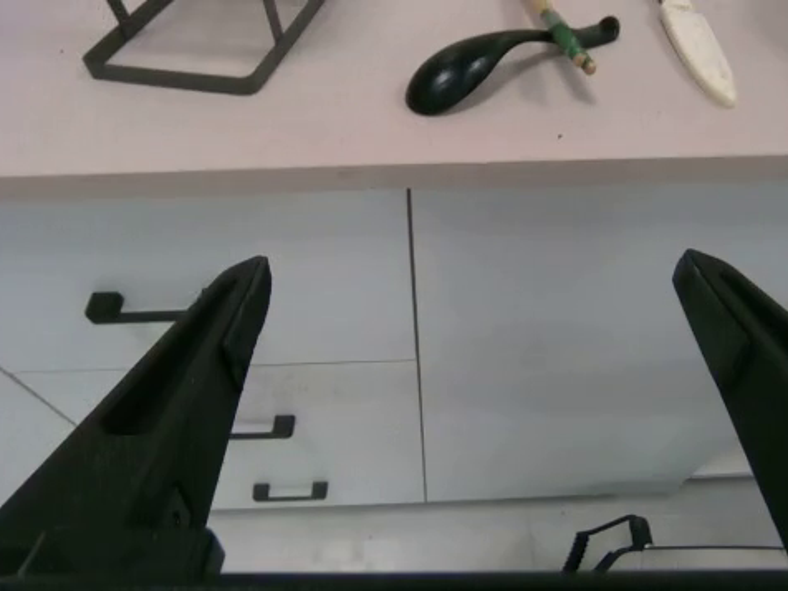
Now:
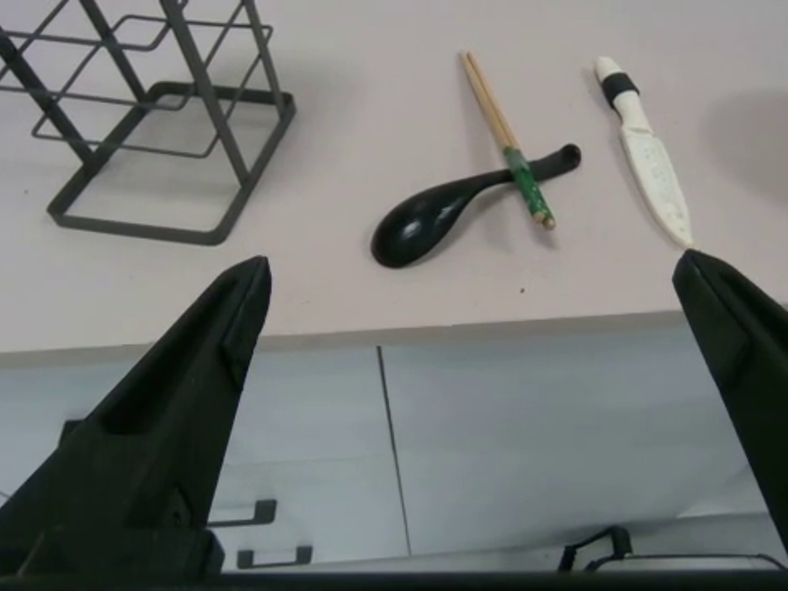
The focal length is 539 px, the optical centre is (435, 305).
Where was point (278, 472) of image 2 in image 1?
[299, 378]
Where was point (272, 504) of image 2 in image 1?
[290, 420]
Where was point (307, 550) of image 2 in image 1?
[323, 486]
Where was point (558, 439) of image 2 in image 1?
[585, 348]
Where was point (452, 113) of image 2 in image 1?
out of view
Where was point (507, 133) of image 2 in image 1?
[544, 5]
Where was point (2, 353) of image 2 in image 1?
[35, 179]
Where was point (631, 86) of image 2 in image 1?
out of view
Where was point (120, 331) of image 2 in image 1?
[151, 161]
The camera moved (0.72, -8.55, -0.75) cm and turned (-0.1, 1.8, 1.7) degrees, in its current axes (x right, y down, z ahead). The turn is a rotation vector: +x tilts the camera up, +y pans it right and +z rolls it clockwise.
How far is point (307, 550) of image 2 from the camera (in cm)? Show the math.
Same point in image 1: (323, 486)
Lens distortion: small
With the camera's turn undone = (323, 486) rotated by (0.1, -1.8, -1.7) degrees = (311, 490)
Shift in y = 490 - 550 = -60 px
Pixels from centre = 490 - 305 = 185 px
Depth = (focal length · move down - pixels from centre · move ahead) / shift = (539 · (-8.55) - 185 · (-0.75)) / (-60) = (-4608.45 - (-138.75)) / (-60) = -4469.7 / (-60) = 74.5 cm
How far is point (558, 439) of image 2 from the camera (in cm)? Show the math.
Same point in image 1: (585, 348)
Lens distortion: small
With the camera's turn undone = (585, 348) rotated by (0.1, -1.8, -1.7) degrees = (568, 343)
Shift in y = 343 - 439 = -96 px
Pixels from centre = 343 - 305 = 38 px
Depth = (focal length · move down - pixels from centre · move ahead) / shift = (539 · (-8.55) - 38 · (-0.75)) / (-96) = (-4608.45 - (-28.5)) / (-96) = -4579.95 / (-96) = 47.7 cm
